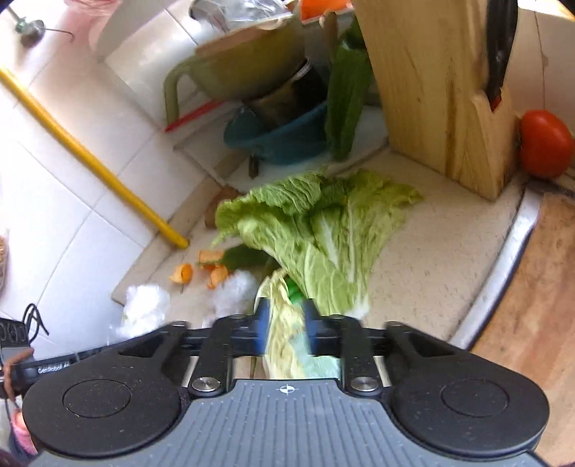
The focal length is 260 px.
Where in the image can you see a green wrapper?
(283, 324)

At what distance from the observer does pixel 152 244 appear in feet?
1.49

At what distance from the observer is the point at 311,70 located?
313 mm

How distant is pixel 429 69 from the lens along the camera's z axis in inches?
6.24

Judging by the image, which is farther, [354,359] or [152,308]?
[152,308]

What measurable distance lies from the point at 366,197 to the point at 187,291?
0.920ft

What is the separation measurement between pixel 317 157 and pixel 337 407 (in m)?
0.35

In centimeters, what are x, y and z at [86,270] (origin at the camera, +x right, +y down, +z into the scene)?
(-38.1, 5.2, 40.4)

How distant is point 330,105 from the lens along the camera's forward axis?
27.2 centimetres

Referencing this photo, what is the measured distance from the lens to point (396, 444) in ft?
0.12

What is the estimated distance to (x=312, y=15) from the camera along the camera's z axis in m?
0.27

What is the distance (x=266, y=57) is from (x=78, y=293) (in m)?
0.52

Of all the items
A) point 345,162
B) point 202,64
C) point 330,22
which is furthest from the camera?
point 345,162

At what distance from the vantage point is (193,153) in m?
0.42

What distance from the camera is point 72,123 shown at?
29.1 cm

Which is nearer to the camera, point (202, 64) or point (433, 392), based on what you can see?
point (433, 392)

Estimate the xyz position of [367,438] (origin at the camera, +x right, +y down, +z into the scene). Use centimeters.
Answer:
(1.6, 3.8, 4.0)

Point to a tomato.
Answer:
[543, 144]

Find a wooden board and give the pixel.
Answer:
[532,280]

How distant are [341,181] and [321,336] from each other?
0.786 feet
